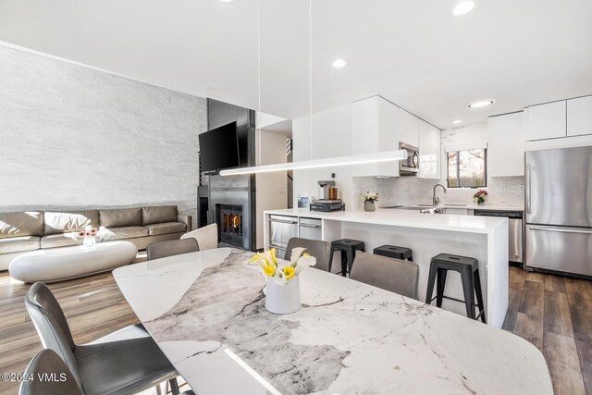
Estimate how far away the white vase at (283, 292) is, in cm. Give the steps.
Edges: (274, 278), (274, 313)
Actual span ~ 15.8 cm
Apparent span = 313 - 278 = 35 px
Focal length ~ 270 px
Distance from the camera = focal length * actual span / apparent span = 270 * 15.8 / 35 = 121.9 cm
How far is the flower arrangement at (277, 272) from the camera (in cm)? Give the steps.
Edges: (250, 261), (316, 261)
Actual span ~ 29.5 cm
Apparent span = 316 - 250 = 66 px
Distance from the camera = focal length * actual span / apparent span = 270 * 29.5 / 66 = 120.7 cm
